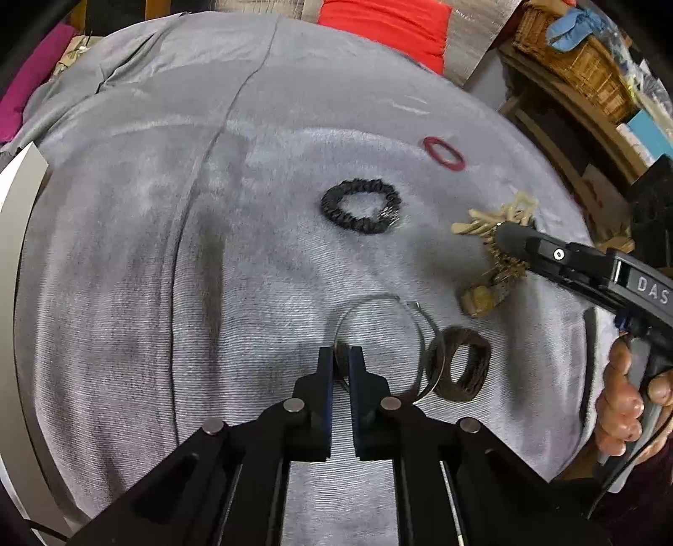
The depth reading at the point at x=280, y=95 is 22.9 centimeters.
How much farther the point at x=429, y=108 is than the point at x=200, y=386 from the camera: 19.6 centimeters.
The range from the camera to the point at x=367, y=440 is 6.7 centimeters.
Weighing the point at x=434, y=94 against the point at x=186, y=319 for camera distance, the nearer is the point at x=186, y=319.
